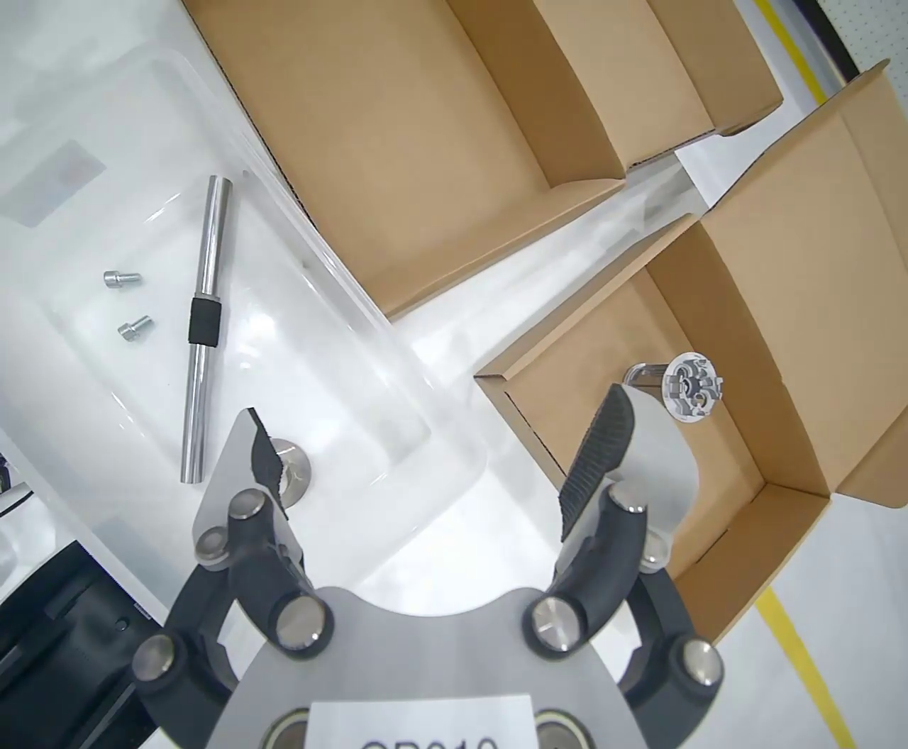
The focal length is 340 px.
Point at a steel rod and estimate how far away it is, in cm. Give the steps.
Pixel: (200, 335)
Edges: (190, 483), (217, 176)
Span in the image = √((217 − 190)² + (483 − 176)²) = 308 px
Physical span ≈ 23.0 cm
Distance from the camera = focal length × physical span ÷ span in the image = 340 × 23.0 ÷ 308 = 25.4 cm
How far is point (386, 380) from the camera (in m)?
0.29
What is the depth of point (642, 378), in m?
0.31
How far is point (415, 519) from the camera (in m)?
0.29
